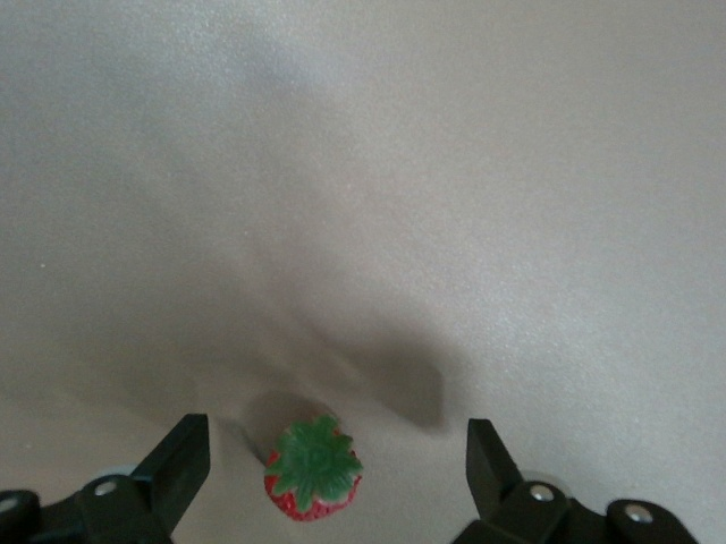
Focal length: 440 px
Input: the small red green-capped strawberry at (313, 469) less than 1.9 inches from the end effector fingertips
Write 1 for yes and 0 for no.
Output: 1
